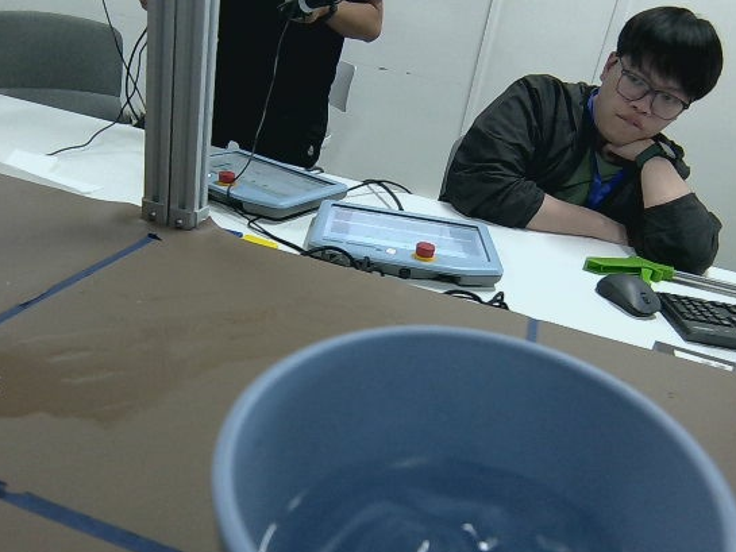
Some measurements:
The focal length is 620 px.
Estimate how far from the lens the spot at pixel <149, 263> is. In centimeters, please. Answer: Roughly 60.4 cm.
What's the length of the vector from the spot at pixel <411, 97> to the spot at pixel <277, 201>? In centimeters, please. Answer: Roughly 156.2 cm.
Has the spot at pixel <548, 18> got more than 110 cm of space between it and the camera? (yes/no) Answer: Yes.
